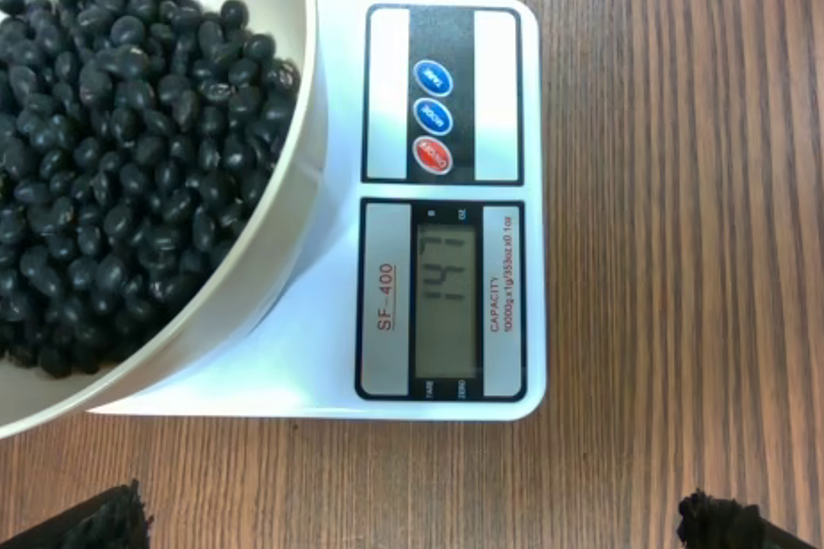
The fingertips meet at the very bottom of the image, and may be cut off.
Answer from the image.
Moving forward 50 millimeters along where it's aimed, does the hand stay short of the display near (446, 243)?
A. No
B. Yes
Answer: B. Yes
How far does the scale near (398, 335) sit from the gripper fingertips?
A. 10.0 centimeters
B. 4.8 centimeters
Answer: A. 10.0 centimeters
